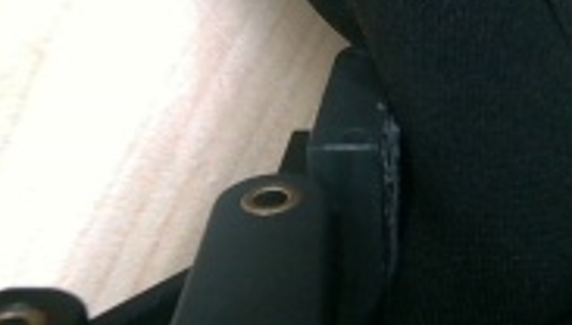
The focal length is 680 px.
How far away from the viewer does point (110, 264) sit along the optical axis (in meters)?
0.129

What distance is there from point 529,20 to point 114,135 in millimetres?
83

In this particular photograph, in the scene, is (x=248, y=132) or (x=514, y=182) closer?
(x=514, y=182)

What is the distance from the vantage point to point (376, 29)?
86 millimetres

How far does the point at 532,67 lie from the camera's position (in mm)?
79

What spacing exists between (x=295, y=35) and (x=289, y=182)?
63 millimetres

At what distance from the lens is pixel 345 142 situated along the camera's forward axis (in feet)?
0.266

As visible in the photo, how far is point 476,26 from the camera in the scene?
8.0cm

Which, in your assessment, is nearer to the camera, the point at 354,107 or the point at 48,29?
the point at 354,107

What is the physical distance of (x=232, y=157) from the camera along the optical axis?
0.132 meters

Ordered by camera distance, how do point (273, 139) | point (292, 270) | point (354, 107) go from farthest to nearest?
point (273, 139) → point (354, 107) → point (292, 270)

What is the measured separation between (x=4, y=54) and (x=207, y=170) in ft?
0.146

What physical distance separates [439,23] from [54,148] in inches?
3.21

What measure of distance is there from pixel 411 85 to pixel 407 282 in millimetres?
25

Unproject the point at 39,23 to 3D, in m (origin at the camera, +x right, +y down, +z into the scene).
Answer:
(-0.047, -0.027, 0.141)

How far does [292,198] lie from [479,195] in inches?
0.91

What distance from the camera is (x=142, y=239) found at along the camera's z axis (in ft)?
0.425

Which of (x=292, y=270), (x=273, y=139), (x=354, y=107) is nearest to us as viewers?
(x=292, y=270)

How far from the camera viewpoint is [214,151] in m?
0.133

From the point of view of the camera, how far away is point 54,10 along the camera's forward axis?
0.465ft

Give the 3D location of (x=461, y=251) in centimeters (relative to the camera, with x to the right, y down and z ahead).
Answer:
(2.2, 1.1, 8.3)

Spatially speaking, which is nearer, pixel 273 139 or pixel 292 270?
pixel 292 270

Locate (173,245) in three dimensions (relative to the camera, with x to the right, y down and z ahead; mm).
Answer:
(-19, 14, 129)
